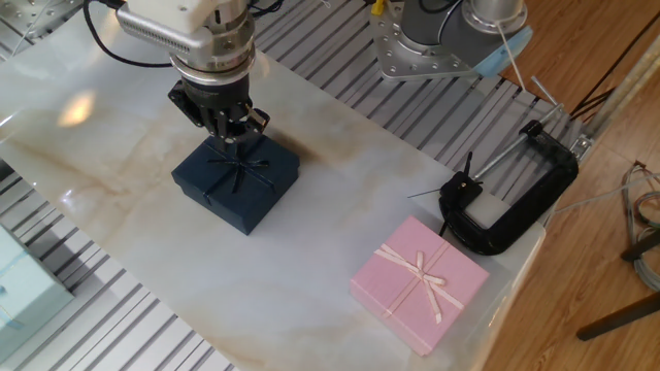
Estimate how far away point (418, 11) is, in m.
0.934
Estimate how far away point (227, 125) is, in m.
0.592
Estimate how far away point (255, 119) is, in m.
0.573
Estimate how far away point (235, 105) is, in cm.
55.5
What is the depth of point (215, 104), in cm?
52.8
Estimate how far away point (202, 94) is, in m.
0.516
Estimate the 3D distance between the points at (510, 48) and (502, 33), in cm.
3.5
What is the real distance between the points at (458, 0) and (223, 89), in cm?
57.3
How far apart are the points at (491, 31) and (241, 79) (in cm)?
50.9
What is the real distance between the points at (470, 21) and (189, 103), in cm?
52.4
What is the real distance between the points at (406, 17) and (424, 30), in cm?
4.9
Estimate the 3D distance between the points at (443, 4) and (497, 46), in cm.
13.5
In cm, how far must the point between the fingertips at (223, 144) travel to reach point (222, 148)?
1.5
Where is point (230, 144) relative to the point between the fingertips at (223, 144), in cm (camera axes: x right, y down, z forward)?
1.4, 0.2, -1.8
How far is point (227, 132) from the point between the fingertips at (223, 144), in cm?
5.7
